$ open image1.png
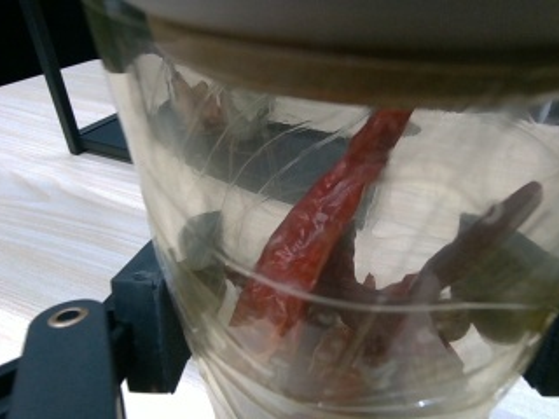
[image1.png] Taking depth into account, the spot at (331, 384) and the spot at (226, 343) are 2.0 centimeters apart.
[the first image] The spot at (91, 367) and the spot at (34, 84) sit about 63.6 centimeters from each other.
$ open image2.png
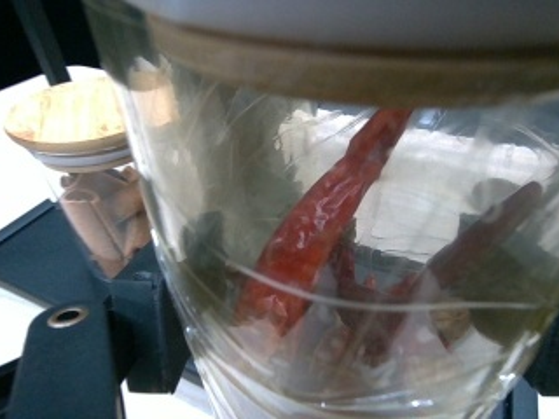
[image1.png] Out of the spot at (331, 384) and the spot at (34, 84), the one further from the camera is the spot at (34, 84).
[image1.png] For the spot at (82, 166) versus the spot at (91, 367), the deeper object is the spot at (82, 166).
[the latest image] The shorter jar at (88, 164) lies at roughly 16.1 centimeters from the camera.
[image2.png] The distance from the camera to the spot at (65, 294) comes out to 20.7 centimeters.
